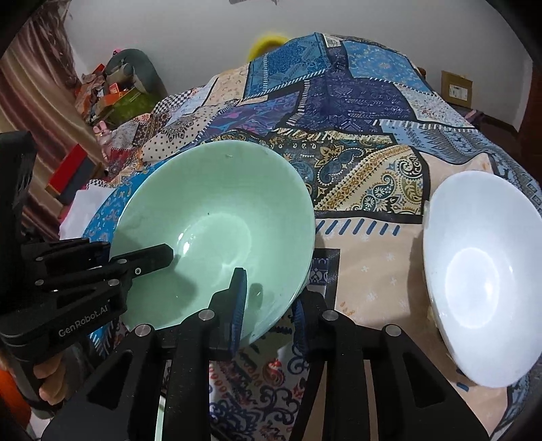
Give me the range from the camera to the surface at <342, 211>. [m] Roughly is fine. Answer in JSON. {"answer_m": 0.15}
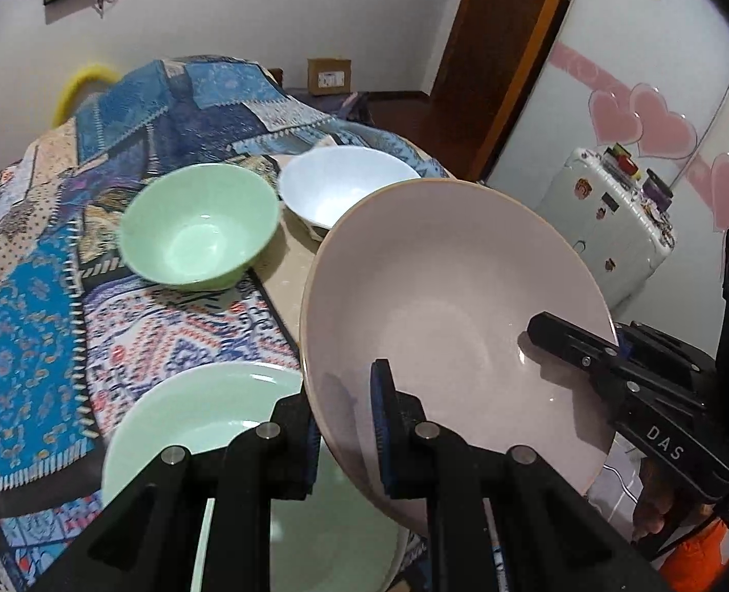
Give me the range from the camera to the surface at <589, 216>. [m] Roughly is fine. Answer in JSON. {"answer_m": 0.63}
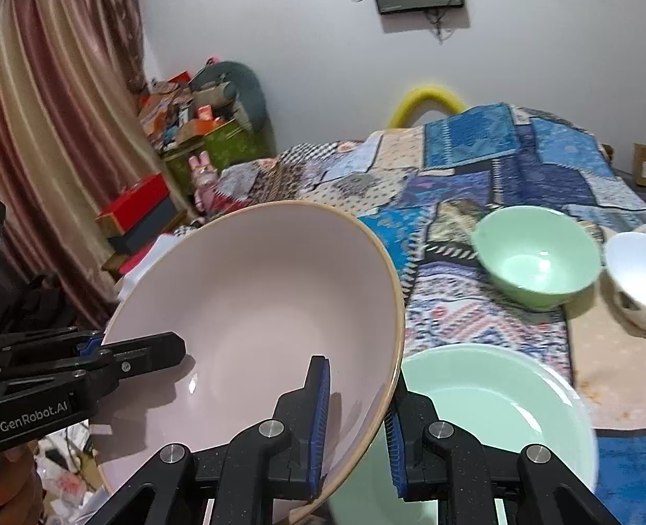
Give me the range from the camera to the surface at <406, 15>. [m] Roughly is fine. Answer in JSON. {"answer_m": 1.15}
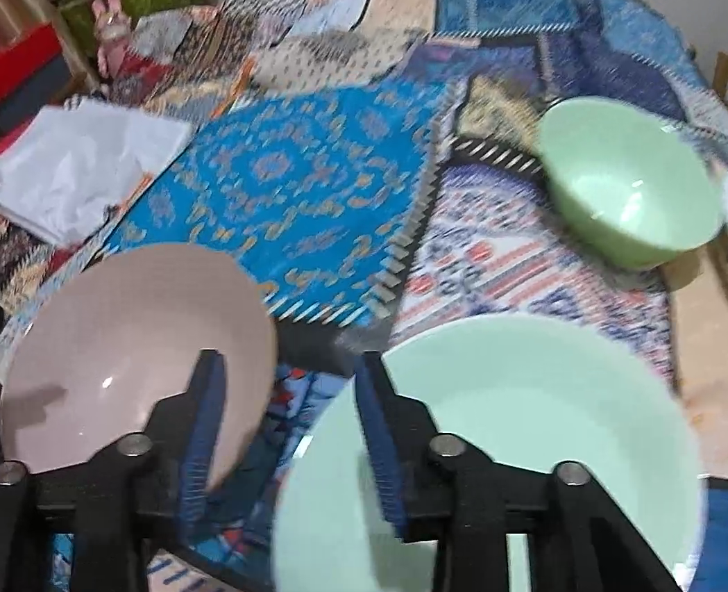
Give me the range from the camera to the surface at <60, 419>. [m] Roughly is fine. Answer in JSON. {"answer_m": 0.18}
